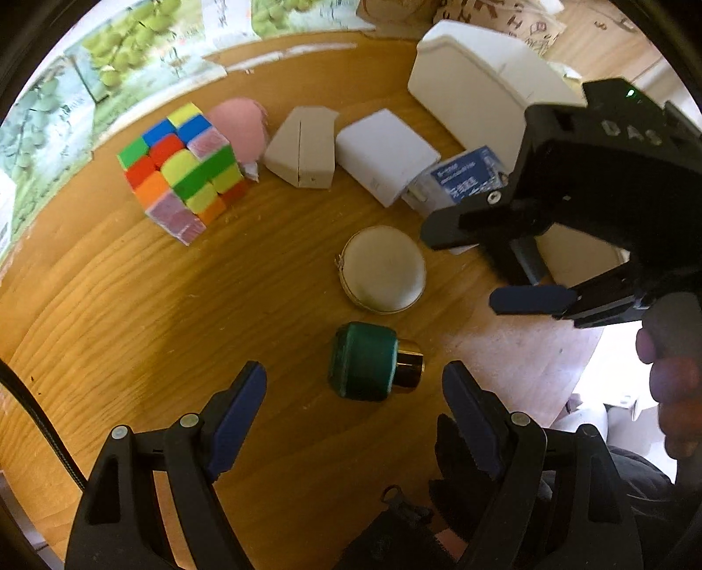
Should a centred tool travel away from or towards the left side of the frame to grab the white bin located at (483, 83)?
away from
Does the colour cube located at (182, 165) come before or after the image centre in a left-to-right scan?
before
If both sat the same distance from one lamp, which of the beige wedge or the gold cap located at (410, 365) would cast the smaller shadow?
the gold cap
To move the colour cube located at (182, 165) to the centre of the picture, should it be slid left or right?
right
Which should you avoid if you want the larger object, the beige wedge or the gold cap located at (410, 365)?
the gold cap
